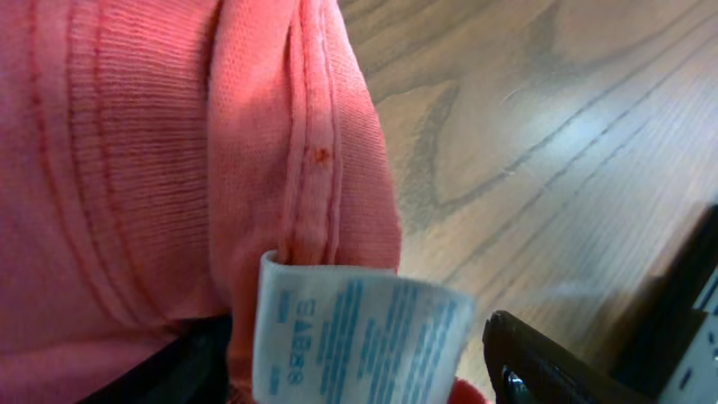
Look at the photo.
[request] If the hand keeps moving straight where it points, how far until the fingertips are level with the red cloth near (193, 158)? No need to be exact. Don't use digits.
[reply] Two centimetres.
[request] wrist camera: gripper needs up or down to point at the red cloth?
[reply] Up.
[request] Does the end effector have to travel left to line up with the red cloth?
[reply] Yes.
